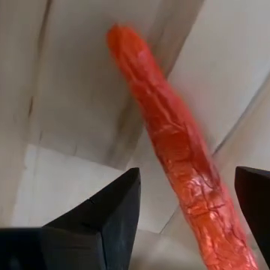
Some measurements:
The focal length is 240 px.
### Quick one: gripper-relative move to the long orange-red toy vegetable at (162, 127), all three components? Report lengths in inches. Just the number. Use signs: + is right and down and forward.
-0.5, -1.1, -0.5

